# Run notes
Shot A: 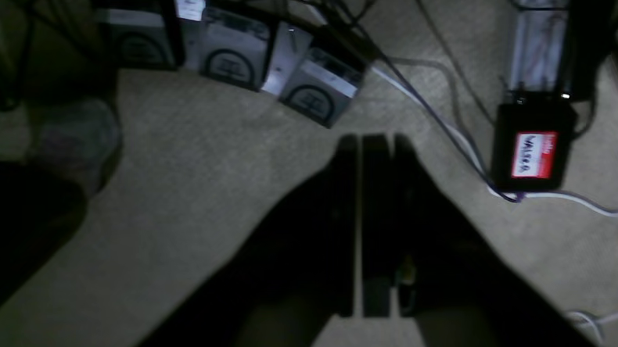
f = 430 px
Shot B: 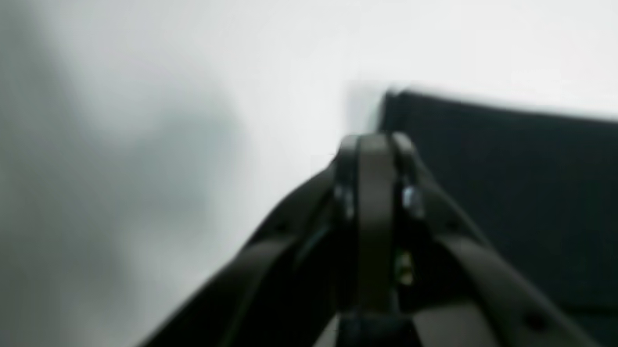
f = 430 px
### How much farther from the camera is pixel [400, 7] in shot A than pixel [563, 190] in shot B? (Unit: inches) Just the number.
14.8

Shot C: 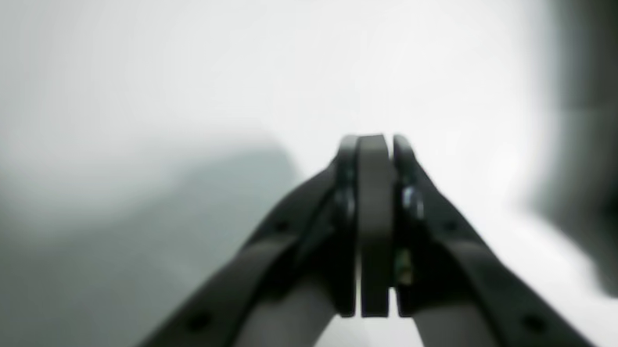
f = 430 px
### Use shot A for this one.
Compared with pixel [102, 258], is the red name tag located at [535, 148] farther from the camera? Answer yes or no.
no

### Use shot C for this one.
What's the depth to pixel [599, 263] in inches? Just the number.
6.7

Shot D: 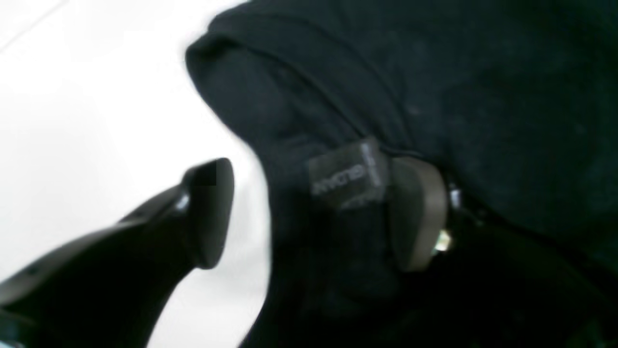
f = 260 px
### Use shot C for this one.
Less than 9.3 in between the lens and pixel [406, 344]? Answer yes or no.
yes

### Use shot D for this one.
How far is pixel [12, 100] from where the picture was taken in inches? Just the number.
9.5

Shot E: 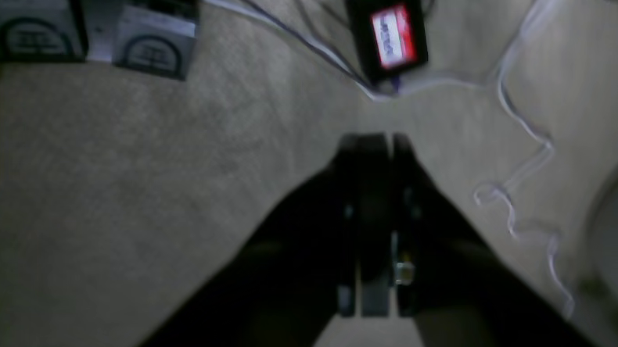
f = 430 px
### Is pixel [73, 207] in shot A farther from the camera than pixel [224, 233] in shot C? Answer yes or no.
yes

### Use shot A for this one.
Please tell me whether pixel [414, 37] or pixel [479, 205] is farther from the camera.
pixel [479, 205]

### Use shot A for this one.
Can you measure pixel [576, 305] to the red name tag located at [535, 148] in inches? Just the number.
20.9

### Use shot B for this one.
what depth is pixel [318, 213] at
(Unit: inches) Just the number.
3.7

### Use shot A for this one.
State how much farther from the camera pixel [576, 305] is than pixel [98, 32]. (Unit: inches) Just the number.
9.3

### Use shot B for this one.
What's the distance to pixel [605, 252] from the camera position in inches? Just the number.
6.8

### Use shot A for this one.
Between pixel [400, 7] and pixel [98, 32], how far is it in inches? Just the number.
16.5

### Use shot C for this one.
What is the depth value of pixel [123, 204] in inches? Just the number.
7.0

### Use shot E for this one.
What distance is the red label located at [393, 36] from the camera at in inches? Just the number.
23.2

